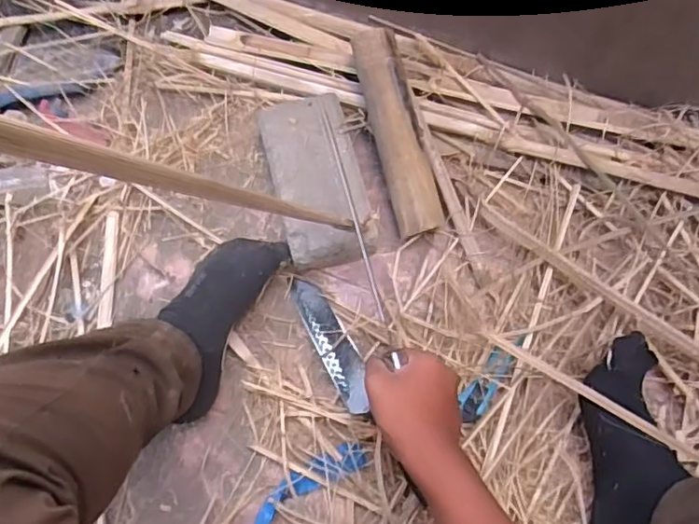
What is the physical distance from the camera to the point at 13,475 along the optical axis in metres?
0.249

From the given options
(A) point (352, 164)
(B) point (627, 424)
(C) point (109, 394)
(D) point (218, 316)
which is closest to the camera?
(C) point (109, 394)

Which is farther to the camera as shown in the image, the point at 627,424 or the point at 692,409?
the point at 692,409

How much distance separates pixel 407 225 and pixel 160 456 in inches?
15.22

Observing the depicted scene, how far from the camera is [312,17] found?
30.70 inches

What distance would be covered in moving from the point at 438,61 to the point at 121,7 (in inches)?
17.30

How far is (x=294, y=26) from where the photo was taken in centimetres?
78.5

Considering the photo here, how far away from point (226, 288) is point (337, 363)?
0.498ft

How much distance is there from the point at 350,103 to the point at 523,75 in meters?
0.225

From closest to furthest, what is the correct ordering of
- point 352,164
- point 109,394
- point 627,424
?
1. point 109,394
2. point 627,424
3. point 352,164

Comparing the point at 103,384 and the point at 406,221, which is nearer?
the point at 103,384

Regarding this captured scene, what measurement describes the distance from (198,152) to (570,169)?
467 millimetres

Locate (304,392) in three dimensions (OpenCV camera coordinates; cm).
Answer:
(-5.1, 14.8, 64.3)

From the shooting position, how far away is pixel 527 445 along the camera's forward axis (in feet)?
1.990

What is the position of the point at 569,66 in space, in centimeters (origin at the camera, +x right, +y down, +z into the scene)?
(27.2, -24.1, 70.0)

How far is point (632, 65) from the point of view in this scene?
661 mm

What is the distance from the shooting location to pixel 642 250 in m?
0.641

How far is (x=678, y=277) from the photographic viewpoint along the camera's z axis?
648 mm

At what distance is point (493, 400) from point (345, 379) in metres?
0.165

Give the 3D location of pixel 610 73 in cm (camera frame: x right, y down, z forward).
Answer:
(31.4, -22.7, 68.2)

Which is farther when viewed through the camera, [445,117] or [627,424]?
[445,117]

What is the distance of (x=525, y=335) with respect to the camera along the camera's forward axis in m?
0.639

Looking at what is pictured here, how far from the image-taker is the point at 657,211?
66.1 centimetres
